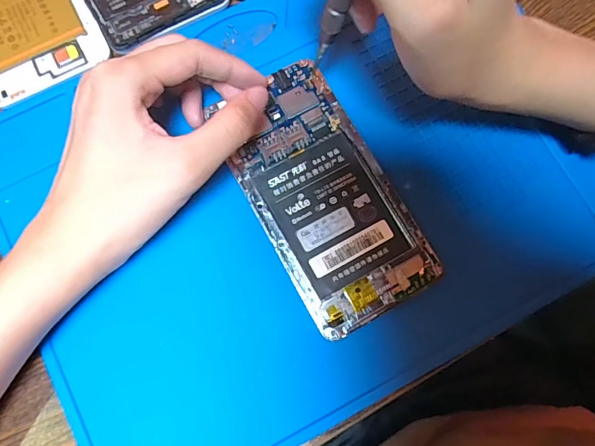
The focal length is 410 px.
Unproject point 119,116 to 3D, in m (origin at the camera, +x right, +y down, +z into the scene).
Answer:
(-0.073, -0.044, 0.168)

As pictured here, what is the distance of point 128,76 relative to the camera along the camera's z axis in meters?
0.168

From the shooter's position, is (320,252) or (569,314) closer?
(320,252)

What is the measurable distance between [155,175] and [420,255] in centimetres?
13.6

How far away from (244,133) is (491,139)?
142 millimetres

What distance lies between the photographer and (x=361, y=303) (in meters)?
0.210

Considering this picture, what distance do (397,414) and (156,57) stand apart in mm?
405

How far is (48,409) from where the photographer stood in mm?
201

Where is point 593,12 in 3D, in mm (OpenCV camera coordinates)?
(178, -126, 256)

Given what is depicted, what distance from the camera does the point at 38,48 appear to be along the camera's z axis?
0.232m

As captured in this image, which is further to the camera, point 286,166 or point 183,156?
point 286,166

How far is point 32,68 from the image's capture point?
9.07 inches

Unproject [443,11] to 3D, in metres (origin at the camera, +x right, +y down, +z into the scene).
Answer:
(0.050, -0.072, 0.143)

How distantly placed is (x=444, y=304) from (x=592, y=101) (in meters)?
0.115

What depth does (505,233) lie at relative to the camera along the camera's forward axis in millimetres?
226

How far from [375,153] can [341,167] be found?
0.073 ft

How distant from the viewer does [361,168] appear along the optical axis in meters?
0.223

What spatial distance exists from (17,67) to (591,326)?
0.568 metres

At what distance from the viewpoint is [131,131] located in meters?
0.170

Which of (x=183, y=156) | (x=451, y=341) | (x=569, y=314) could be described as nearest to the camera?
(x=183, y=156)

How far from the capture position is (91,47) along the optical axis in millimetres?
234

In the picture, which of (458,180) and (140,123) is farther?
(458,180)

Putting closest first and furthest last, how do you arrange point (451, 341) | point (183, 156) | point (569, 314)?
point (183, 156), point (451, 341), point (569, 314)
